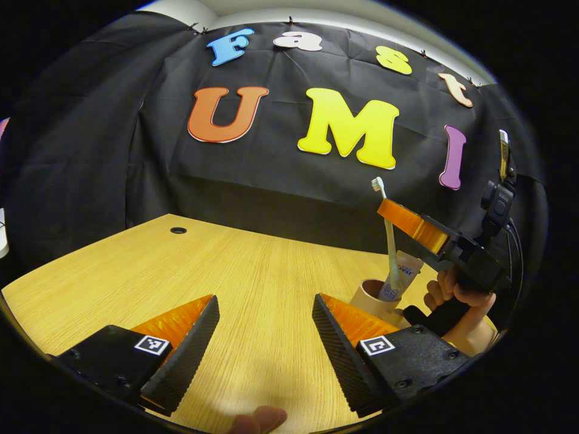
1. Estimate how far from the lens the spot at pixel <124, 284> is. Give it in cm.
21.6 centimetres
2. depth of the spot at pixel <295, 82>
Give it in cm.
56.1 centimetres
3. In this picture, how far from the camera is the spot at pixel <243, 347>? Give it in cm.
18.8 centimetres
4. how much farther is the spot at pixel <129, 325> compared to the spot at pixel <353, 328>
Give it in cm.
5.2 centimetres
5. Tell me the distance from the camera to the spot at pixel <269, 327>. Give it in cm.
23.9 centimetres
